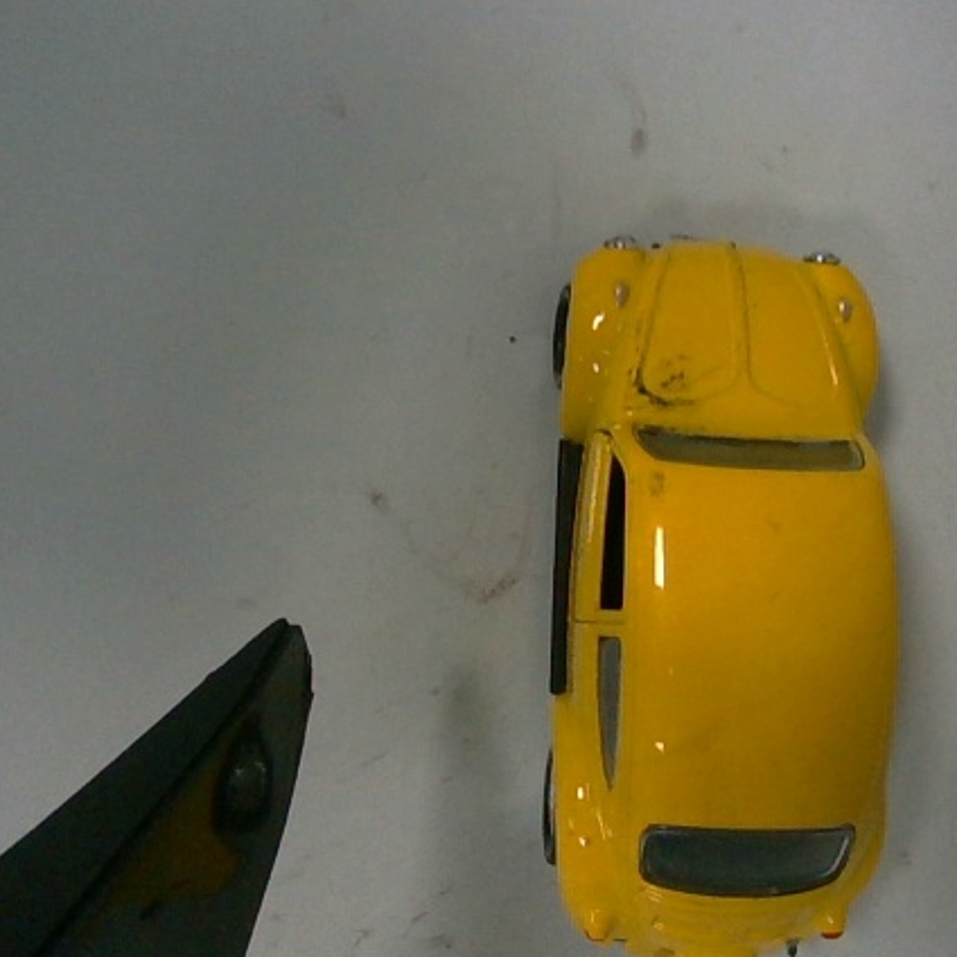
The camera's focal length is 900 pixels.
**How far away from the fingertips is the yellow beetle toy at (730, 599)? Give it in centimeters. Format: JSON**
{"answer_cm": 1.2}

